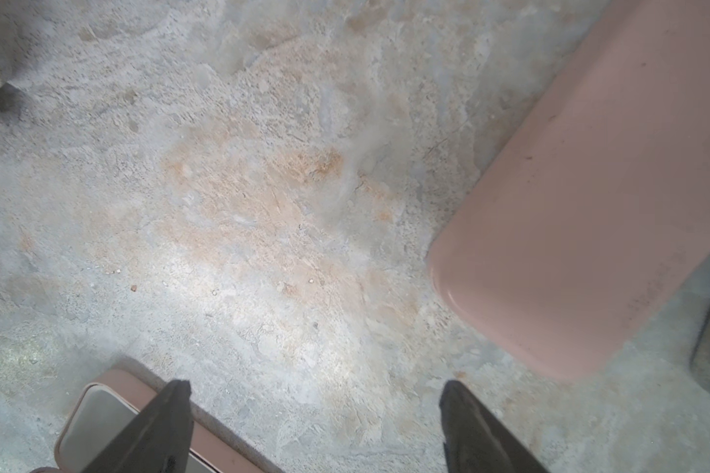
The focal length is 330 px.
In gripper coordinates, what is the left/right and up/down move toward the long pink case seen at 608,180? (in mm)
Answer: It's 103 millimeters right and 43 millimeters up.
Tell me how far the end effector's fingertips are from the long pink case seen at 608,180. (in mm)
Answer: roughly 120 millimeters
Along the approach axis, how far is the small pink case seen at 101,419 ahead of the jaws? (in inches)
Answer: 2.1 inches in the pointing direction.
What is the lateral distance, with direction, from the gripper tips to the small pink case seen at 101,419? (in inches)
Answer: It's 4.8 inches left.
